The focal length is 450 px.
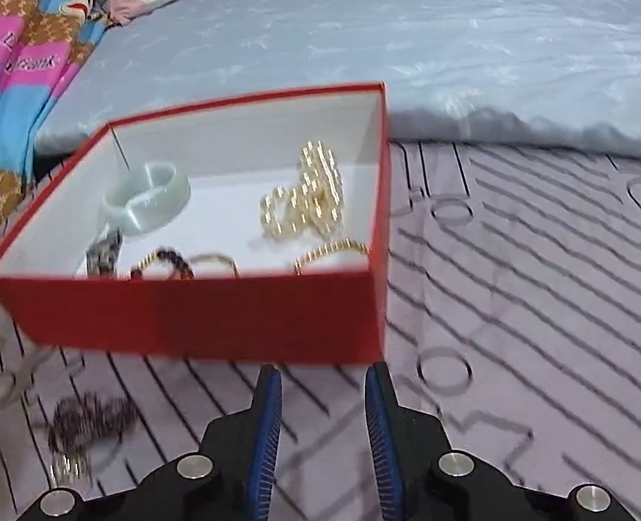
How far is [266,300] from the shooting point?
0.184m

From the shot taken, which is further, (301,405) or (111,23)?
(111,23)

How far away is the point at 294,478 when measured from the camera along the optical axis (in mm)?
179

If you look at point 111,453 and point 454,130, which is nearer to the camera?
point 111,453

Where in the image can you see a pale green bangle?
[148,200]

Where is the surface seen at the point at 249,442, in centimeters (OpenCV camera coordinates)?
(-1.4, 3.7, 8.6)

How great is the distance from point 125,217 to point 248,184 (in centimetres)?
9.7

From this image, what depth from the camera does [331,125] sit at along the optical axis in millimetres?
320

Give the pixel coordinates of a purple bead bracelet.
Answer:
(90, 421)

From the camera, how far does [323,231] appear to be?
281 mm

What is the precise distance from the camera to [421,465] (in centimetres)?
7.8

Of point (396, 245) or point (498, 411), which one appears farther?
point (396, 245)

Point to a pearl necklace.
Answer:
(308, 200)

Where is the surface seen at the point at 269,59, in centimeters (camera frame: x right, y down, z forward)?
(-5.3, -21.2, 44.5)

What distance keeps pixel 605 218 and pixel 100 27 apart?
2.794ft

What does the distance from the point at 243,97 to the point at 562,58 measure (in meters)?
0.316

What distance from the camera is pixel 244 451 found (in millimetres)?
84

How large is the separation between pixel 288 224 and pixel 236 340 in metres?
0.097

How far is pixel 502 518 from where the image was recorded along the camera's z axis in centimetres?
6.0

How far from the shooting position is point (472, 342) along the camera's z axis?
212 mm
